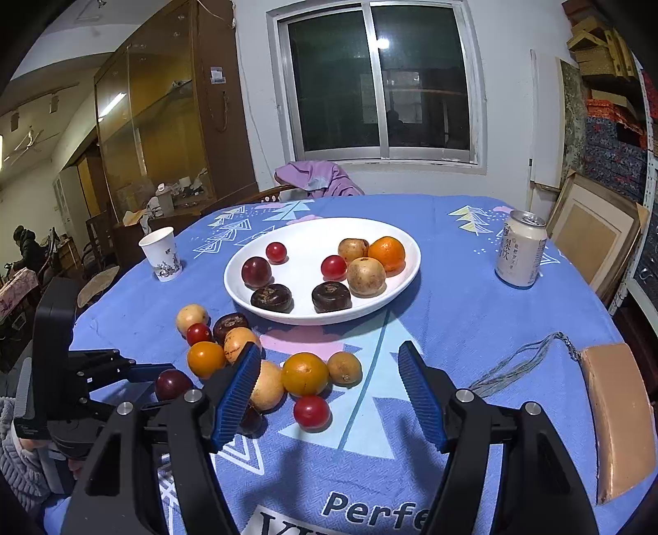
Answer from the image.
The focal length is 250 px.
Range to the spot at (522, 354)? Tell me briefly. Roughly 18.6 cm from the viewpoint.
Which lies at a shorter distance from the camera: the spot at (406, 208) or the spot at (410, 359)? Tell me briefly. the spot at (410, 359)
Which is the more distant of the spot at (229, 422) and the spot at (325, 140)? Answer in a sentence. It would be the spot at (325, 140).
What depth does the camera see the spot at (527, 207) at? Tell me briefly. Approximately 110.0 cm.
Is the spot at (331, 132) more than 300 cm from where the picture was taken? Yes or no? No.
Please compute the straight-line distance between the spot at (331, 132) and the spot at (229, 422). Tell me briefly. Looks like 161.6 cm.
